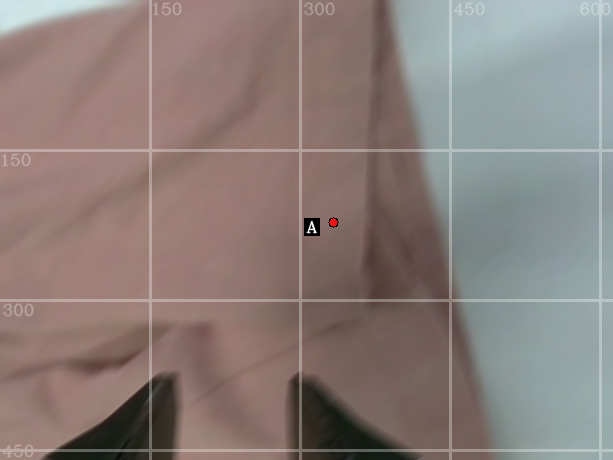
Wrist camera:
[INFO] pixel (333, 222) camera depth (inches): 8.1
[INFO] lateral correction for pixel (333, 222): right
